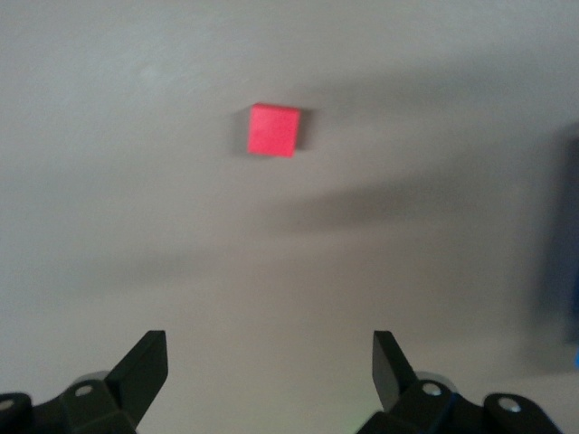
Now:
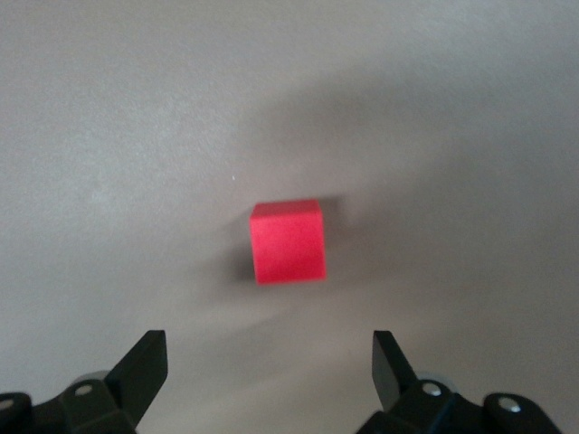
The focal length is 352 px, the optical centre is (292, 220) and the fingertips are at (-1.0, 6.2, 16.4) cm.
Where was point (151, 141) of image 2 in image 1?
[192, 41]
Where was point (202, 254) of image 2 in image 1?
[212, 130]
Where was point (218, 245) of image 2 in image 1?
[224, 126]
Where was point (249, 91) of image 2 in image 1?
[268, 21]
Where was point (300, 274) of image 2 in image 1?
[277, 149]
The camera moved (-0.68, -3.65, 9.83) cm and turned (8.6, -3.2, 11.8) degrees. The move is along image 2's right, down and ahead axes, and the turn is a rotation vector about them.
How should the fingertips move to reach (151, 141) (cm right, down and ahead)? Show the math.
Match in image 1: (192, 41)
Lens distortion: small
Without the rotation = (192, 41) rotated by (-8.6, 3.2, -11.8) degrees = (191, 125)
Parallax in x = 191 - 151 = 40 px
Pixels from centre = 191 - 292 = -101 px
Depth = (focal length × move right - pixels from centre × move ahead) / parallax = (352 × (-0.68) - (-101) × 9.83) / 40 = (-239.36 - (-992.83)) / 40 = 753.47 / 40 = 18.8 cm
Right of the camera = (x - centre x) × depth / focal length = (151 - 292) × 18.8 / 352 = -7.5 cm
Down from the camera = (y - centre y) × depth / focal length = (141 - 220) × 18.8 / 352 = -4.2 cm
From the fingertips = (right, down, depth) - fingertips = (-7.5, -4.2, 18.8) - (-1.0, 6.2, 16.4) = (-6.5, -10.4, 2.4) cm
Between the fingers? no
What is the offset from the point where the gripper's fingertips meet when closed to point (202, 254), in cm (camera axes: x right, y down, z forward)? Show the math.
Match in image 1: (212, 130)
Lens distortion: small
Without the rotation = (212, 130) rotated by (-8.6, 3.2, -11.8) degrees = (223, 200)
Parallax in y = 200 - 254 = -54 px
Pixels from centre = 200 - 220 = -20 px
Depth = (focal length × move down - pixels from centre × move ahead) / parallax = (352 × (-3.65) - (-20) × 9.83) / (-54) = (-1284.8 - (-196.6)) / (-54) = -1088.2 / (-54) = 20.2 cm
Right of the camera = (x - centre x) × depth / focal length = (202 - 292) × 20.2 / 352 = -5.2 cm
Down from the camera = (y - centre y) × depth / focal length = (254 - 220) × 20.2 / 352 = 2.0 cm
From the fingertips = (right, down, depth) - fingertips = (-5.2, 2.0, 20.2) - (-1.0, 6.2, 16.4) = (-4.2, -4.2, 3.8) cm
Between the fingers? no
